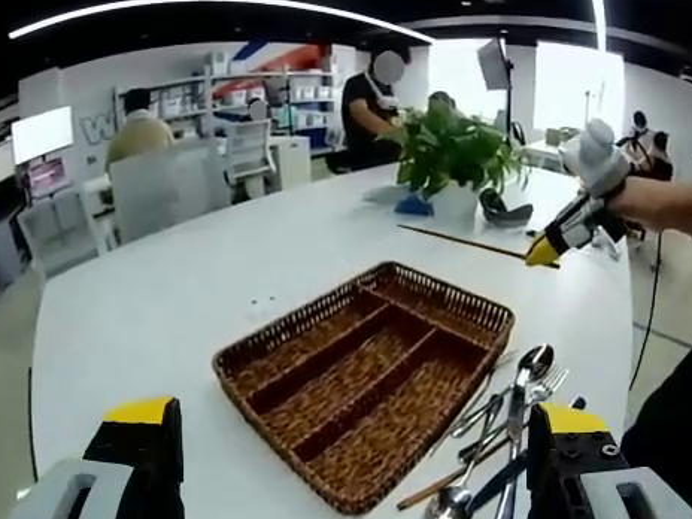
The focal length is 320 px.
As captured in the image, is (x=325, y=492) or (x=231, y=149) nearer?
(x=325, y=492)

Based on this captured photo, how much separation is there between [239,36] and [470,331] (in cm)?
492.8

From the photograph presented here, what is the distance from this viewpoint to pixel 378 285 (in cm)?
55.9

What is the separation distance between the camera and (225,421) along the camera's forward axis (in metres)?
0.327

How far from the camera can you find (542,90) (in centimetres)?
379.8

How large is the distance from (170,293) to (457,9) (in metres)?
5.221

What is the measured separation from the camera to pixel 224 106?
382.3 cm

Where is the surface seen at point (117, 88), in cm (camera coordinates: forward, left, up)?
(285.6, 304.7, 220.0)

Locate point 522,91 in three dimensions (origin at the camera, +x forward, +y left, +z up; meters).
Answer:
(4.081, -2.917, 2.783)

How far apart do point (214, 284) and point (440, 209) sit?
637mm

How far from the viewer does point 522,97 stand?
4.118 m

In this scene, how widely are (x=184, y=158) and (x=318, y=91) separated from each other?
4413 mm

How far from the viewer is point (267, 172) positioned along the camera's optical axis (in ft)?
9.282

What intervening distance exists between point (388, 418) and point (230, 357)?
21.4cm

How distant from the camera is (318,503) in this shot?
24.0 cm

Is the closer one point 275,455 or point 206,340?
point 275,455

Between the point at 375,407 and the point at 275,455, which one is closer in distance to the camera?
the point at 275,455

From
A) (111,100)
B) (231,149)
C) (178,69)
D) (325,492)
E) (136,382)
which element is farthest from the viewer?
(178,69)

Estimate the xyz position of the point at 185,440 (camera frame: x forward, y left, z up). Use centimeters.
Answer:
(29.5, 19.3, -21.7)

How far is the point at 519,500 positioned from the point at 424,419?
5.95 inches

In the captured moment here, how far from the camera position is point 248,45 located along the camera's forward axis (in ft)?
12.458

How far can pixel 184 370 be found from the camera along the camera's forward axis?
39.6cm

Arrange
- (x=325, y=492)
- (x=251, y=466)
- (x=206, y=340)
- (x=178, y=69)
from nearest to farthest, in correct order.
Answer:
(x=325, y=492) < (x=251, y=466) < (x=206, y=340) < (x=178, y=69)
